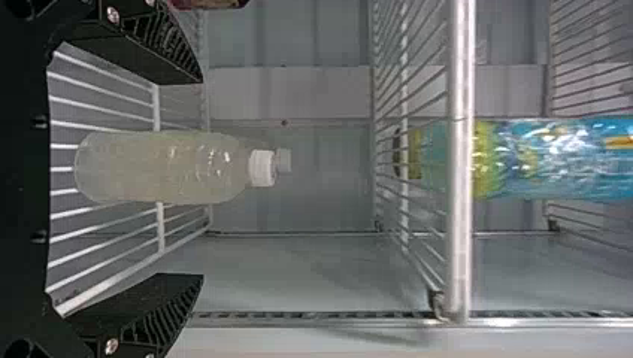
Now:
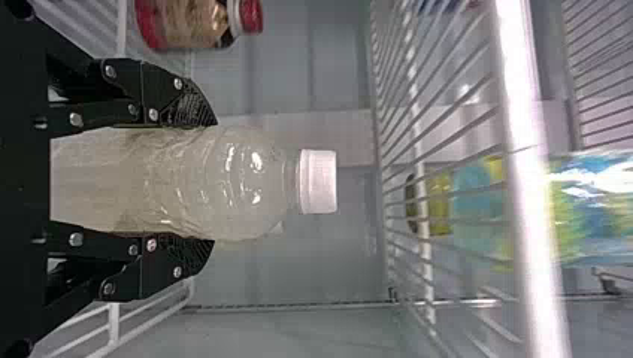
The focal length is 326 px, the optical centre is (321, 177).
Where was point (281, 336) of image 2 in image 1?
[288, 252]
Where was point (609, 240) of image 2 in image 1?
[521, 181]
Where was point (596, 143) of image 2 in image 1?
[561, 106]
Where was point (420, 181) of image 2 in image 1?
[404, 134]
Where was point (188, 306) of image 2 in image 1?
[210, 231]
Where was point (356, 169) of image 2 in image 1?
[354, 120]
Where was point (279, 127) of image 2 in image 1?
[287, 80]
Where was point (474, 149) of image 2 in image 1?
hidden
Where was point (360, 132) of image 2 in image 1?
[359, 87]
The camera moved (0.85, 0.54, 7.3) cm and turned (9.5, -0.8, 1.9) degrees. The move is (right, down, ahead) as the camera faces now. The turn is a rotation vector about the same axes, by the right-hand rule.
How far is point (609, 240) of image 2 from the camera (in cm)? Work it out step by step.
In image 1: (521, 181)
Lens distortion: small
Without the rotation = (521, 181) rotated by (-9.5, 0.8, -1.9) degrees = (531, 229)
Parallax in x = 531 − 609 = -78 px
Pixels from centre = 531 − 321 = 210 px
Depth = (focal length × move right − pixels from centre × move ahead) / parallax = (326 × 0.85 − 210 × 7.3) / (-78) = (277.1 − 1533) / (-78) = -1255.9 / (-78) = 16.1 cm
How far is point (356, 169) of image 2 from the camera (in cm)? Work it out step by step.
In image 1: (354, 120)
Lens distortion: small
Without the rotation = (354, 120) rotated by (-9.5, 0.8, -1.9) degrees = (357, 173)
Parallax in y = 173 − 169 = 4 px, too small to triangulate
Estimated depth ≈ 47.8 cm
